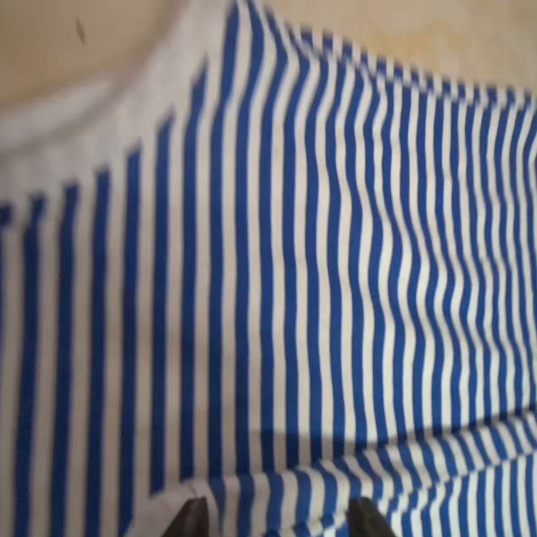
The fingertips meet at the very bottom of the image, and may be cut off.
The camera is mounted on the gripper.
In the pointing direction, the distance still to close between the jaws and the striped cloth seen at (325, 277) is 3 inches.
To reach the striped cloth, the hand has to go right.
